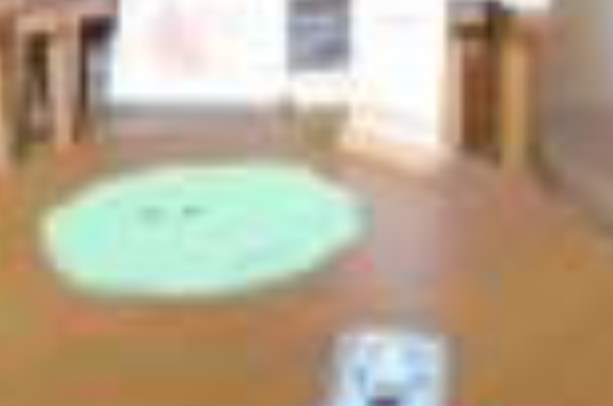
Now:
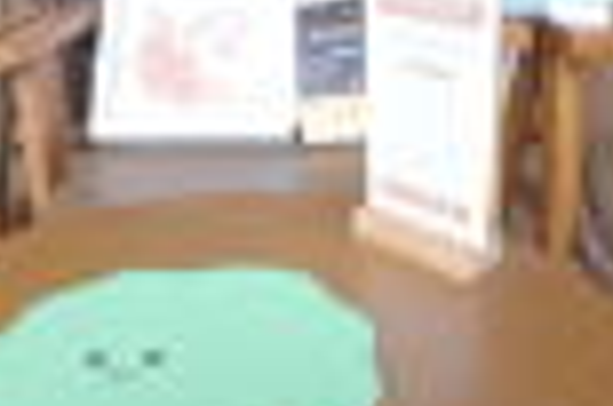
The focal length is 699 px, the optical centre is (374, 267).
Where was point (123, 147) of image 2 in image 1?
[136, 108]
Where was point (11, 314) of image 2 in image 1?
[75, 189]
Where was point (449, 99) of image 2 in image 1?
[412, 40]
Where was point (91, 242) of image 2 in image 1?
[132, 151]
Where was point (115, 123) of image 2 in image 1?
[130, 88]
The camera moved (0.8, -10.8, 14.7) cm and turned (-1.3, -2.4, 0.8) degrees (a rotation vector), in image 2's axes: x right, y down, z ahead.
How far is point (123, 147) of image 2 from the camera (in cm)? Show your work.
Same point in image 1: (136, 108)
Lens distortion: too large to triangulate
Estimated depth ≈ 95.6 cm
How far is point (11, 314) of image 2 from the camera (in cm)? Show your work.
Same point in image 1: (75, 189)
Lens distortion: too large to triangulate
Estimated depth ≈ 43.4 cm
